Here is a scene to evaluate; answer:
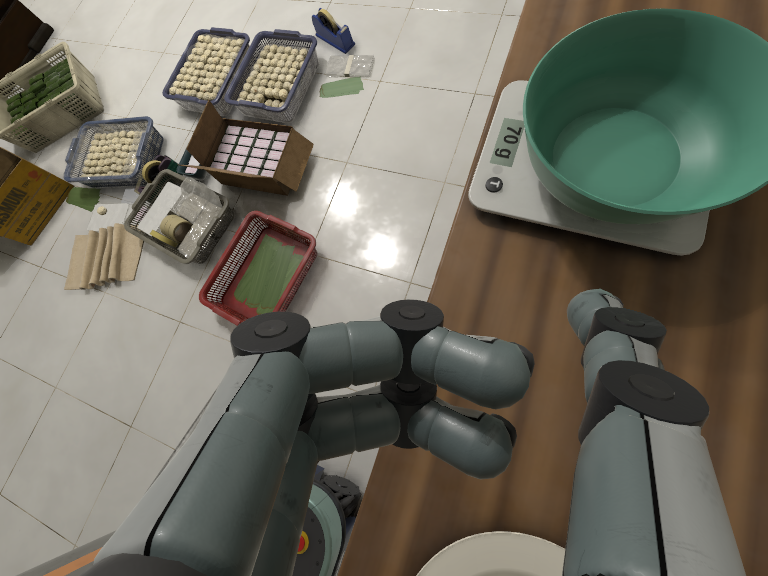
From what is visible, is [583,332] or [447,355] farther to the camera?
[583,332]

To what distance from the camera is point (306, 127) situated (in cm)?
142.4

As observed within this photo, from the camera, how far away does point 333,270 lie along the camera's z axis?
4.028 feet

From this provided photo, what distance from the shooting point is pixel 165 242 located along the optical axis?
1.305 m

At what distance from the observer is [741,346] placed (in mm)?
298

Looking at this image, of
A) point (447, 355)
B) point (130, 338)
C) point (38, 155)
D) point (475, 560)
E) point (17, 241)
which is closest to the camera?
point (447, 355)

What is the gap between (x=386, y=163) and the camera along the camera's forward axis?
1.305m

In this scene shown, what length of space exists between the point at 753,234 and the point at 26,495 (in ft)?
6.688

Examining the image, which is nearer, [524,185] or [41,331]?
[524,185]

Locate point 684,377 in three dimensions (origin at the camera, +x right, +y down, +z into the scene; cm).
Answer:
(26.8, 8.0, 30.0)

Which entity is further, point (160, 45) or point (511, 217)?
point (160, 45)

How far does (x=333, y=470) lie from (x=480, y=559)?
2.879ft

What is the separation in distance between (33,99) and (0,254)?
785 millimetres

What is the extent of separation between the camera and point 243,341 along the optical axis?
72 millimetres

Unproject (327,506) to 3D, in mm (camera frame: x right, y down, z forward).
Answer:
(-140, 540, 832)

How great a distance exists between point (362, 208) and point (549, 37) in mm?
901

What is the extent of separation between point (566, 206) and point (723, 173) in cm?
12.1

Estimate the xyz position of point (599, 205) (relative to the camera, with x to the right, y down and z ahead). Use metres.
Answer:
(0.171, -0.065, 0.267)

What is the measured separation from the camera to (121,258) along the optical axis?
4.634 feet

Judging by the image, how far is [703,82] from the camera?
1.020ft

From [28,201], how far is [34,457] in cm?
105.6

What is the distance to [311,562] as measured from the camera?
0.771m

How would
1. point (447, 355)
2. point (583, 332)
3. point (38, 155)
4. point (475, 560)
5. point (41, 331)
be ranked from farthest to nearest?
point (38, 155) → point (41, 331) → point (475, 560) → point (583, 332) → point (447, 355)
